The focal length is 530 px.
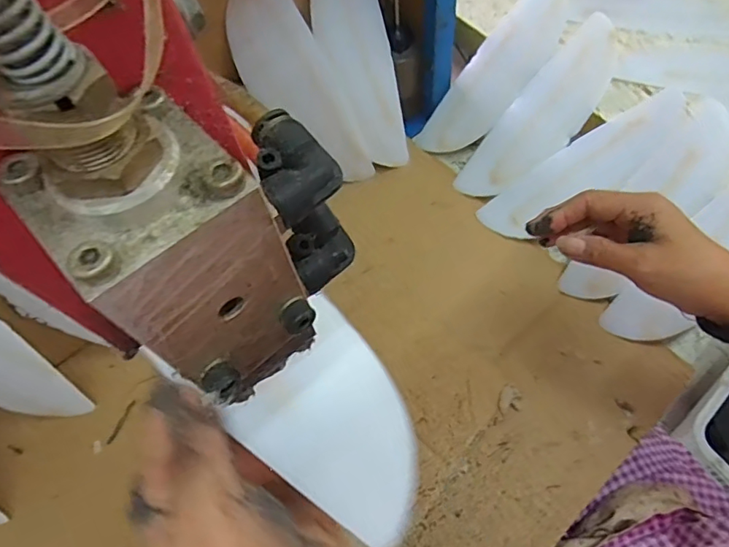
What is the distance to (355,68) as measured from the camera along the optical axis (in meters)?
0.493

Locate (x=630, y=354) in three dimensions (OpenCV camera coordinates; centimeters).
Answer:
(23.9, 7.3, 45.0)

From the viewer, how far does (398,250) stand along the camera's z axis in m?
0.527

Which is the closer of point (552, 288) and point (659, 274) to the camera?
point (659, 274)

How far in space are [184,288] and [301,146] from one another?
50mm

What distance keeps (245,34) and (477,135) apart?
0.255 metres

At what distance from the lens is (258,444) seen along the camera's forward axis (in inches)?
9.58

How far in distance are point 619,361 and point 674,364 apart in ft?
0.160

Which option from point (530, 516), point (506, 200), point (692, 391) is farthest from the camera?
point (692, 391)

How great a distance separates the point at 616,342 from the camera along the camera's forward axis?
45.6cm

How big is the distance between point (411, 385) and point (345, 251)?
311 millimetres

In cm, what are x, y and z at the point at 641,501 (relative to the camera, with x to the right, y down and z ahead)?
(24.6, 20.2, 44.4)

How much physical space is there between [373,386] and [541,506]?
0.784ft

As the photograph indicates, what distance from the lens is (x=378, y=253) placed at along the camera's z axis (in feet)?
1.727

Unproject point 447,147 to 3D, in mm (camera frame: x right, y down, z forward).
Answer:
(93, -139, 571)

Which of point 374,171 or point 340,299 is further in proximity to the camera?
point 374,171

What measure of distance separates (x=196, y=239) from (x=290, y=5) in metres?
0.388

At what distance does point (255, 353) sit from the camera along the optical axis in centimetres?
14.4

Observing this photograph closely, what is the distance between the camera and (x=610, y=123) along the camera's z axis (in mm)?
491

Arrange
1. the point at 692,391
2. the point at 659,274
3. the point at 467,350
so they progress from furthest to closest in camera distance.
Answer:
the point at 692,391 → the point at 467,350 → the point at 659,274

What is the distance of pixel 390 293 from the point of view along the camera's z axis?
506mm

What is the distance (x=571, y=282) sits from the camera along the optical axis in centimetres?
48.1

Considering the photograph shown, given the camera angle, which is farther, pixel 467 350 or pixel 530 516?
pixel 467 350
